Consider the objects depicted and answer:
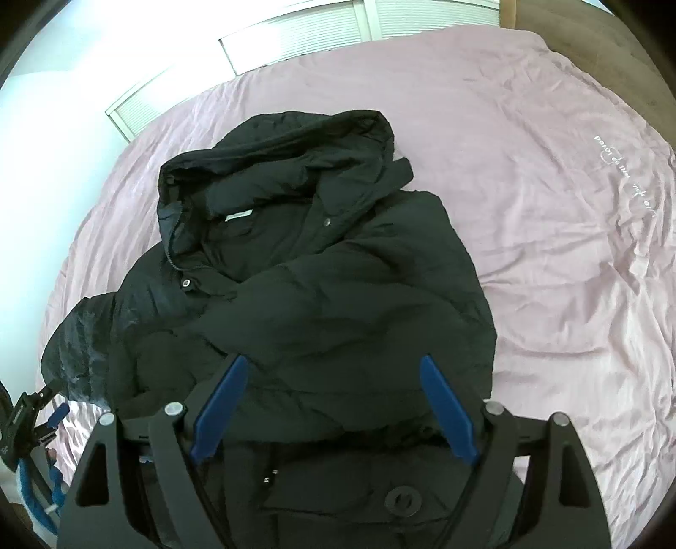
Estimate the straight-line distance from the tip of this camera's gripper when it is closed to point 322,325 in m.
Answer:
0.083

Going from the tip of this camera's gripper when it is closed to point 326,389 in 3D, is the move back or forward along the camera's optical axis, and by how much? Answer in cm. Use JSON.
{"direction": "forward", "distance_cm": 6.9}

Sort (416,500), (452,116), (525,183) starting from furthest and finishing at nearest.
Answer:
(452,116) → (525,183) → (416,500)

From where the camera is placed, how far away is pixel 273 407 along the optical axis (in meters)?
0.207

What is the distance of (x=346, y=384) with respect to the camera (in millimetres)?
195

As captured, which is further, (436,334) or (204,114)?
(204,114)

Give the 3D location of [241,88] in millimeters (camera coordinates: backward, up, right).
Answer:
(-704, 718, -340)

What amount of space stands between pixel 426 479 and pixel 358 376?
0.376ft

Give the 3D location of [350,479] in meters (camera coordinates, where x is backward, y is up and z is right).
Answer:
(-0.179, -0.163, 0.013)

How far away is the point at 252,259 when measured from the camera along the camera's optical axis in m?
0.329

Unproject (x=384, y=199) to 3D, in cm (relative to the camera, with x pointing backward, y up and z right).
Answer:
(-28.1, 9.8, 5.5)

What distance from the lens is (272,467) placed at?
0.661 ft

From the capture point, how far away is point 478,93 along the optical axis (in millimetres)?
428

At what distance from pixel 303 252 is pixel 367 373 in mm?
165

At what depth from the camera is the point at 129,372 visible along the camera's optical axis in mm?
274

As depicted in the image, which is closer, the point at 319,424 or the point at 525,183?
the point at 319,424

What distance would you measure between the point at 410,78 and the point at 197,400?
2.491 ft

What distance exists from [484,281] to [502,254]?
51mm

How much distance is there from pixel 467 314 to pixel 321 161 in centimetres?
24.2

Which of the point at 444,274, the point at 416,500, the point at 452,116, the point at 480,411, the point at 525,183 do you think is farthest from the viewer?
the point at 452,116

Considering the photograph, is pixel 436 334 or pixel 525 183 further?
pixel 525 183

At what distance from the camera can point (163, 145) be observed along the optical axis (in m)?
0.673

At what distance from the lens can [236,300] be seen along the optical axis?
244 mm

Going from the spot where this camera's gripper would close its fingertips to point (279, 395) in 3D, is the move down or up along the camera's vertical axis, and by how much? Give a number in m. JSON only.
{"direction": "down", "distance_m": 0.057}

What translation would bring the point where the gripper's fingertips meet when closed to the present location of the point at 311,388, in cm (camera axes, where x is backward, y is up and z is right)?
(-7.2, -4.6, -2.1)

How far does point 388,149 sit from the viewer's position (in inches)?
14.14

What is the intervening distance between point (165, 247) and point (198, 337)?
165mm
